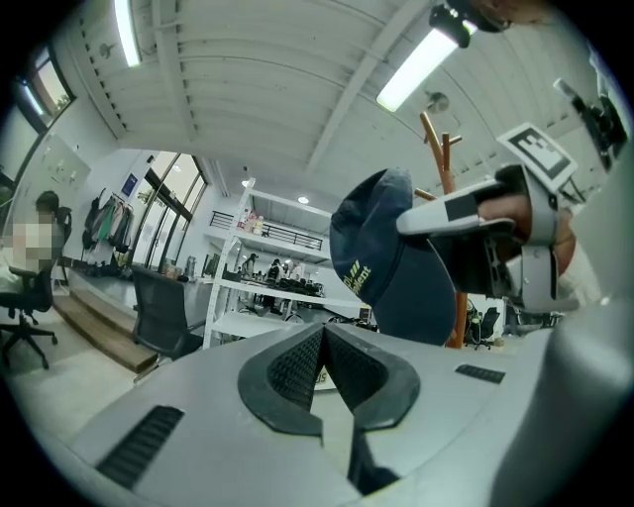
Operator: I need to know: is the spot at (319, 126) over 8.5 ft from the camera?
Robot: nope
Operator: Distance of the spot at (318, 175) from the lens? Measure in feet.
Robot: 7.0
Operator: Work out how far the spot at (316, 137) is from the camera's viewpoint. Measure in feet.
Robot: 5.2
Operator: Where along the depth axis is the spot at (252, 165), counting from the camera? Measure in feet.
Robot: 6.3
